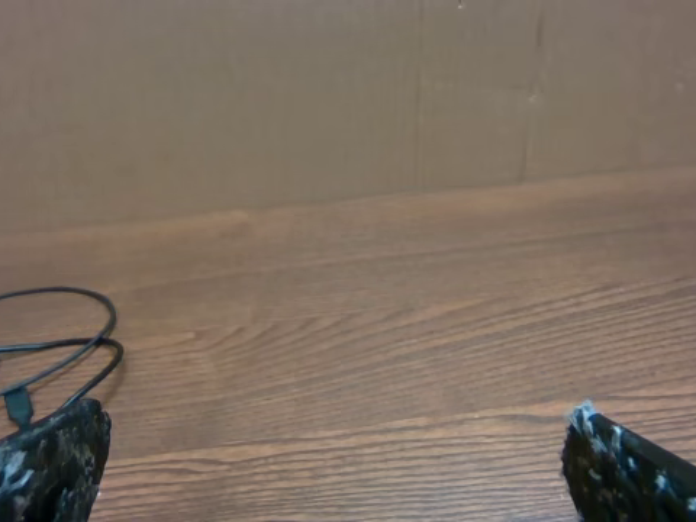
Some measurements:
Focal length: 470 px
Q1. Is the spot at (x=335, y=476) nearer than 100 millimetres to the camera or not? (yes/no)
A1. No

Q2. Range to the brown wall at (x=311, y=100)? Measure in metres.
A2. 0.562 metres

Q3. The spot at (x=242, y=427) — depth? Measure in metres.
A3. 0.307 metres

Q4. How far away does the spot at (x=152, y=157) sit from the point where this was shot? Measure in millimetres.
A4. 572 millimetres

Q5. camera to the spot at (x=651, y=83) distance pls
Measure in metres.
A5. 0.602 metres

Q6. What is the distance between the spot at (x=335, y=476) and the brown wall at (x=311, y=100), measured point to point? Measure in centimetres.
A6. 43.1 centimetres

